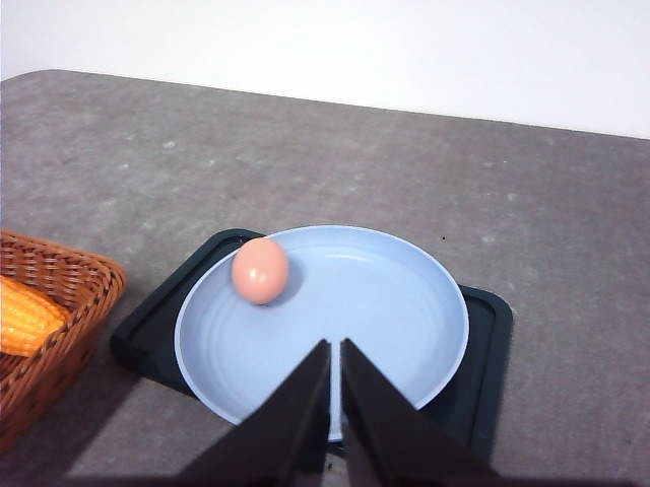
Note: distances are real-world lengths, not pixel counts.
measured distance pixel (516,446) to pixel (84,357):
28.0 centimeters
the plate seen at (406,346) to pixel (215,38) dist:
59.5 centimeters
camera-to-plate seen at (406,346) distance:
31.9 centimeters
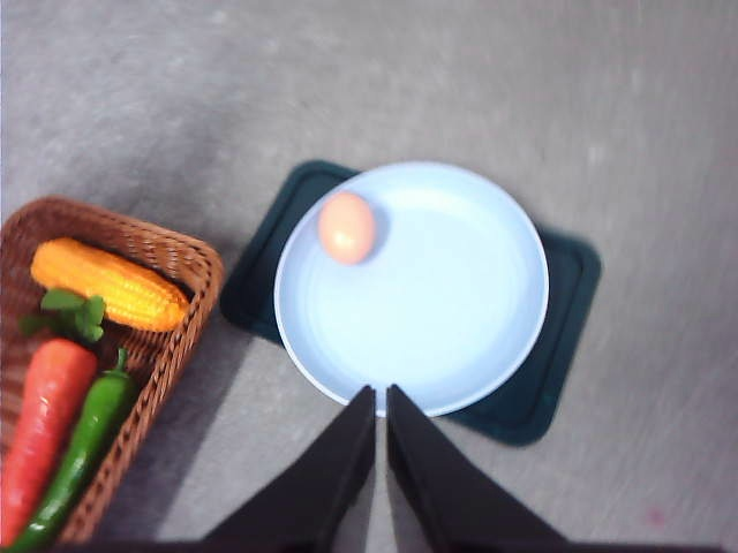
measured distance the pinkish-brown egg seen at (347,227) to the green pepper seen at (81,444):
22.9 centimeters
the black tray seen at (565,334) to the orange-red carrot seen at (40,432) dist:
36.2 centimeters
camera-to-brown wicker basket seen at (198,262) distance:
37.4 centimeters
